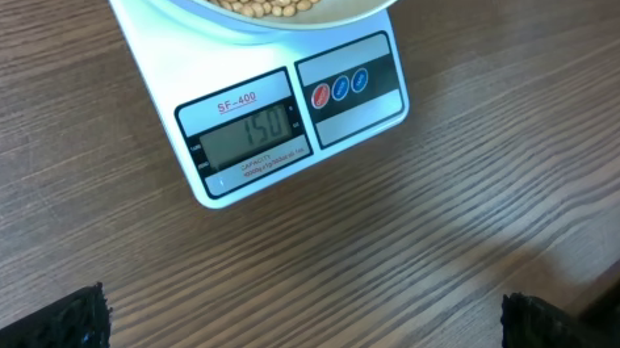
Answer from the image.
The camera sees point (442, 88) at a depth of 0.315 m.
The distance from the camera to point (411, 40) is 0.301 m.
In terms of distance to the camera, between point (118, 11) and point (256, 282) the larger belongs to point (256, 282).
